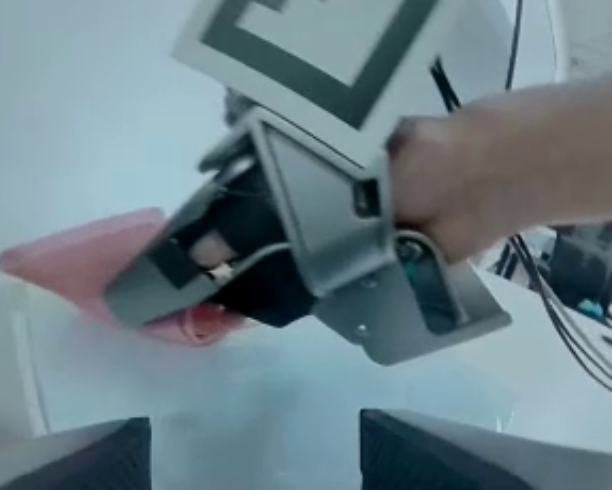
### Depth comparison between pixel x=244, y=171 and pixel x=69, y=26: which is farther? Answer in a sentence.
When pixel x=244, y=171 and pixel x=69, y=26 are compared by camera distance, the farther is pixel x=69, y=26.

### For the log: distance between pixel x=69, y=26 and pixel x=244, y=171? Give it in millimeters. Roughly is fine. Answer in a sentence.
Pixel x=244, y=171 lies at a distance from pixel x=69, y=26 of about 255 mm.

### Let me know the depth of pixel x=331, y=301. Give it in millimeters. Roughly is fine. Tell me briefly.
Pixel x=331, y=301 appears at a camera distance of 134 mm.

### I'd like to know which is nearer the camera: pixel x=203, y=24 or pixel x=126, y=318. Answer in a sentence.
Checking pixel x=203, y=24 against pixel x=126, y=318, the one with less depth is pixel x=203, y=24.

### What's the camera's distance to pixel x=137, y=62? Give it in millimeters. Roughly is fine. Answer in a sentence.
The distance between the camera and pixel x=137, y=62 comes out to 258 mm.

